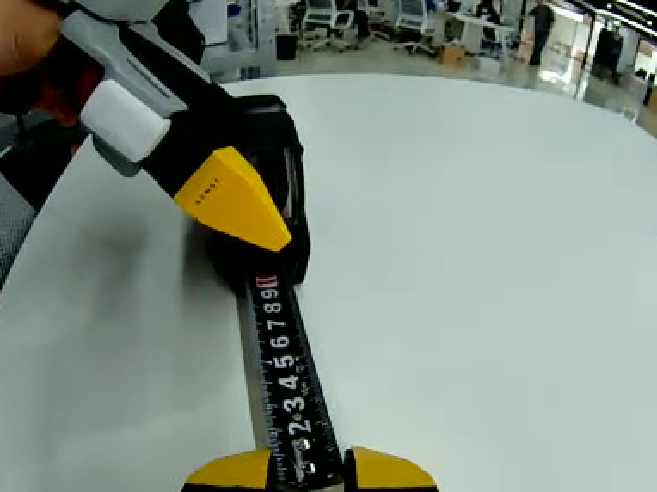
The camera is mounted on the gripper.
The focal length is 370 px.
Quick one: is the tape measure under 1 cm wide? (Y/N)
N

